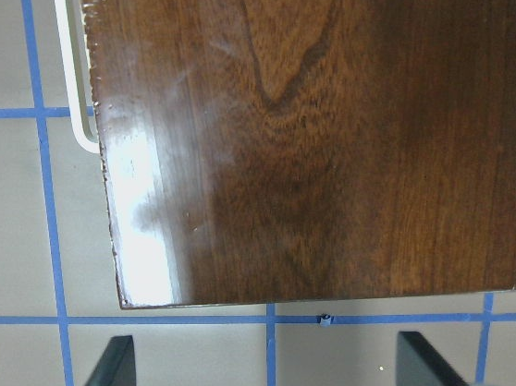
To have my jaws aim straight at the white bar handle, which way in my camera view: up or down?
up
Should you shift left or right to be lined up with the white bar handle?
left
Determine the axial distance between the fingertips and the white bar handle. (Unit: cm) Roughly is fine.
15
